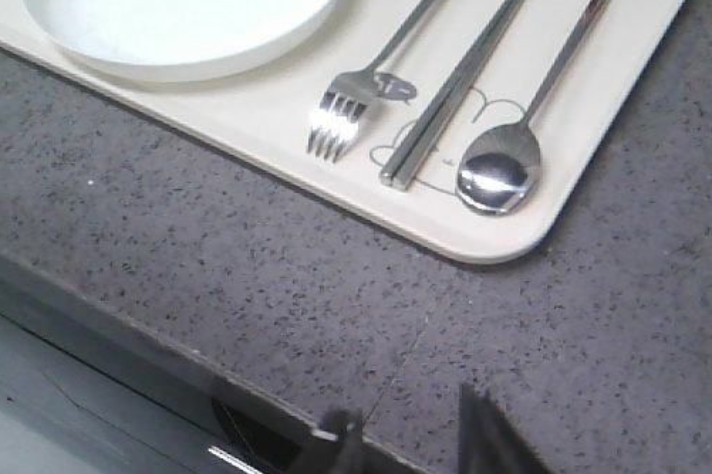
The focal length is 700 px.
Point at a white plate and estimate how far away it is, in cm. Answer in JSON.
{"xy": [166, 13], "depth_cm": 39.6}
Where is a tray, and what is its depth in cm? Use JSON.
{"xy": [252, 114], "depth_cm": 35.8}
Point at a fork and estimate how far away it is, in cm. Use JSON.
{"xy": [353, 91], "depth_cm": 34.8}
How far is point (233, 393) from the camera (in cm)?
28.9
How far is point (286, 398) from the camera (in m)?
0.276
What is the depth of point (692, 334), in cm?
29.0
